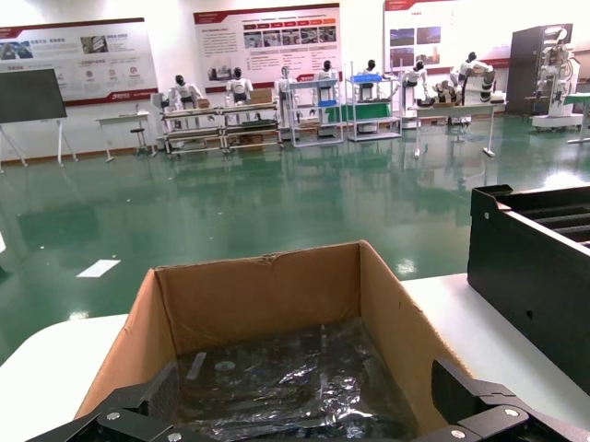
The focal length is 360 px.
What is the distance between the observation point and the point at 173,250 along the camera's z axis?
272.5cm

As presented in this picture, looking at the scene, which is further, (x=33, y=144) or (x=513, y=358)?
(x=33, y=144)

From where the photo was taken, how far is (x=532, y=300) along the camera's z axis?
44.8cm

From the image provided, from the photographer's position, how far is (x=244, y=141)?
21.666 feet

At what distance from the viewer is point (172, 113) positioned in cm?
609.9

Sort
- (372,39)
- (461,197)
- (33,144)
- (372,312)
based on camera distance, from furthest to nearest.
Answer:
1. (372,39)
2. (33,144)
3. (461,197)
4. (372,312)

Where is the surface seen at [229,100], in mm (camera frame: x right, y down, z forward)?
(-1166, -2179, 6634)

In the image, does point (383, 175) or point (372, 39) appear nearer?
point (383, 175)

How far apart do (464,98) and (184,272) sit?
192.29 inches

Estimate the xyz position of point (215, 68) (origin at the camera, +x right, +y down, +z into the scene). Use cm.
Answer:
(-145.5, -284.0, 678.1)

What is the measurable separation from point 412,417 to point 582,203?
466mm

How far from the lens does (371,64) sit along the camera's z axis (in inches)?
264.58

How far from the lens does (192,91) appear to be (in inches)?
251.71

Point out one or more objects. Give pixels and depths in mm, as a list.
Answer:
- bags [295,378]: 397 mm

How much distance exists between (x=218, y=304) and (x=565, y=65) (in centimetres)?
699.5

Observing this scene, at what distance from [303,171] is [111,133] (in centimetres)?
411.6

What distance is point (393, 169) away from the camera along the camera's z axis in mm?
4445

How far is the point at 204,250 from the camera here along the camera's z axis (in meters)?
2.684
